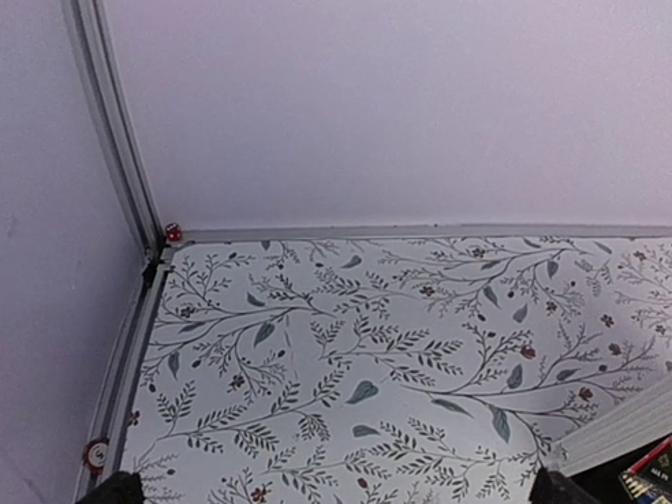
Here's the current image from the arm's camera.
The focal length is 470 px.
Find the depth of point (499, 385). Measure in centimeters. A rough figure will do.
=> 41 centimeters
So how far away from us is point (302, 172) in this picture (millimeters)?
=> 543 millimeters
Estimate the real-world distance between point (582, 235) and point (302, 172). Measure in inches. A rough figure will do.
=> 15 inches
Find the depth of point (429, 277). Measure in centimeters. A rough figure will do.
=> 51 centimeters
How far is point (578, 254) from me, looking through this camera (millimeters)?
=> 536 millimeters
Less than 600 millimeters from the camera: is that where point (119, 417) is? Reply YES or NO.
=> YES
